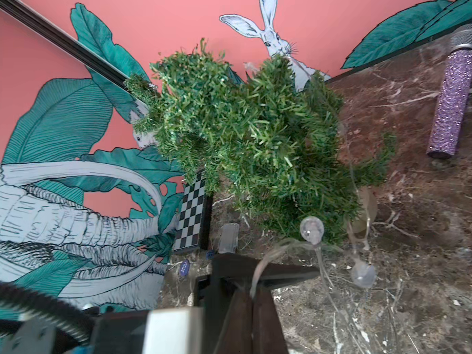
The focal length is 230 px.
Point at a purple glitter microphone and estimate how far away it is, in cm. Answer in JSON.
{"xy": [467, 38], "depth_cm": 39.8}
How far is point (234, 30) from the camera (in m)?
0.61
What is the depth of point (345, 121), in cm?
55.3
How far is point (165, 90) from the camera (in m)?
0.20
